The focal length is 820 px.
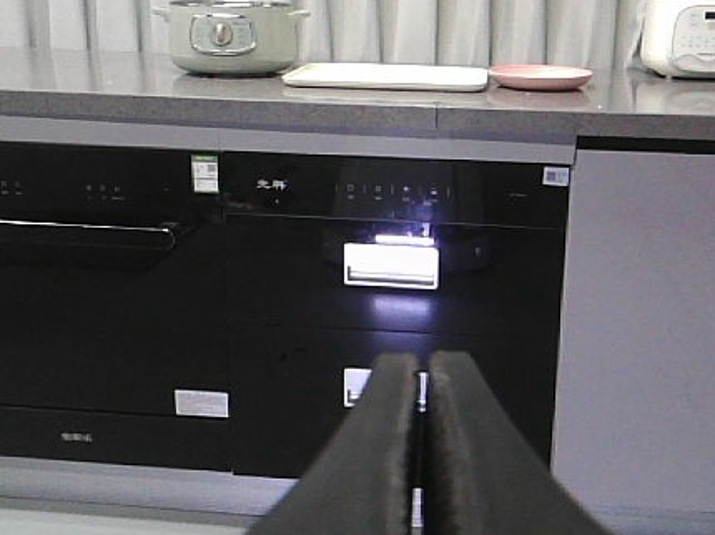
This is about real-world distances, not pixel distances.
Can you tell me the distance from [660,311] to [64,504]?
120.9cm

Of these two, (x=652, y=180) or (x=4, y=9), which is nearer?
(x=652, y=180)

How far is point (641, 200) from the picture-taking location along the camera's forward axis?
4.292 ft

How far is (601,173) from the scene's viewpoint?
4.281 feet

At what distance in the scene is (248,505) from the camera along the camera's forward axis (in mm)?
1668

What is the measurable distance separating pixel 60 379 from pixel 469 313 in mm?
776

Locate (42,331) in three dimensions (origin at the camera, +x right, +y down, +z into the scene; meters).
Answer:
(-0.572, 0.114, 1.582)

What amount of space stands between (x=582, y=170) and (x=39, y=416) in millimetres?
1113

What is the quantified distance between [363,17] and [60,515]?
122.7 centimetres

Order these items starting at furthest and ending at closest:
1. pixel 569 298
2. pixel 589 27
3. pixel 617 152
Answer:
1. pixel 589 27
2. pixel 569 298
3. pixel 617 152

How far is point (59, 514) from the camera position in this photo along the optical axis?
1715mm

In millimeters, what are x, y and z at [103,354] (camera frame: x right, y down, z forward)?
(-463, 158, 1581)

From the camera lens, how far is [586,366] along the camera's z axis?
4.691ft

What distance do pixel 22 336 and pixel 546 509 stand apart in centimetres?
164.1

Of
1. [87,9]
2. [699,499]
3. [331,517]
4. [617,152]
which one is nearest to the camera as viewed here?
[331,517]

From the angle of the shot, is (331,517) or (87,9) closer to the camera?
(331,517)

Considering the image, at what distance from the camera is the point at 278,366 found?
1536 millimetres

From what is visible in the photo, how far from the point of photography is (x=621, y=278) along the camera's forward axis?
1.361m

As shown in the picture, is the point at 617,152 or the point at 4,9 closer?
the point at 617,152

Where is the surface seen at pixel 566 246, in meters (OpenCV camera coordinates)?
(0.349, -0.034, 1.361)

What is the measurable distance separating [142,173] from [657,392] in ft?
3.178

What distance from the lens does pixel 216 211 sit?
4.746ft

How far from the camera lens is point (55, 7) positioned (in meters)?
2.040
